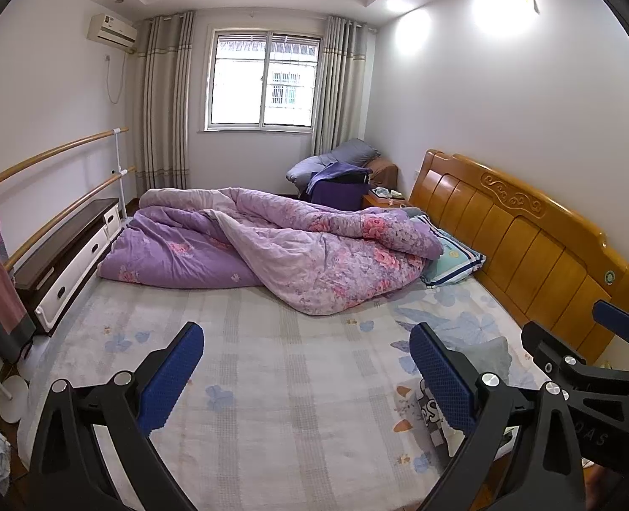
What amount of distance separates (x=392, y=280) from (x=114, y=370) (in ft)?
3.655

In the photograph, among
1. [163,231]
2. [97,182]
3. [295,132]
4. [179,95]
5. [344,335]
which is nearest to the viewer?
[344,335]

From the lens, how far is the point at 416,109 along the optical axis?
6.606ft

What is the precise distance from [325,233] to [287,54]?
2.916 m

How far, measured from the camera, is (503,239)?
111.2cm

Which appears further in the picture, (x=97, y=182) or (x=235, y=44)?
(x=235, y=44)

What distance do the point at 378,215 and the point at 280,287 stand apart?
55.9 centimetres

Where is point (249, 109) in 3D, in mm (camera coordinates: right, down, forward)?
(-841, -1907, 2931)

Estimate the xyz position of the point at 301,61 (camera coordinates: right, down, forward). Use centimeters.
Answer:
(-15.5, -256.0, 272.3)

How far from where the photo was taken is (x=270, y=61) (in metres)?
2.643

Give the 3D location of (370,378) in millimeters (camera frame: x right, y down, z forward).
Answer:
(181, 394, 755)

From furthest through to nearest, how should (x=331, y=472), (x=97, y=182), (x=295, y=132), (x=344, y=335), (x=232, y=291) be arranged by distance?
(x=295, y=132), (x=97, y=182), (x=232, y=291), (x=344, y=335), (x=331, y=472)

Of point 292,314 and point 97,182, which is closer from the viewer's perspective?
point 292,314

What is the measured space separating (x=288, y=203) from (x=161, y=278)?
2.581ft

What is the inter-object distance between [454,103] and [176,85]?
295.6 cm

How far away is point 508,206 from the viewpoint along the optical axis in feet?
3.615

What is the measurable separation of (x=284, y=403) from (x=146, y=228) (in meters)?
1.096

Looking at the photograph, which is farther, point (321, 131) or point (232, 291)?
point (321, 131)

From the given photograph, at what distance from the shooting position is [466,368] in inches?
3.29

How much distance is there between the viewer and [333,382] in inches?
28.80

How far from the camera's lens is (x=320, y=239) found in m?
1.191

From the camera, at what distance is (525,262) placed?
959mm

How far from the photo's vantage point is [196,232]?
122.4 centimetres
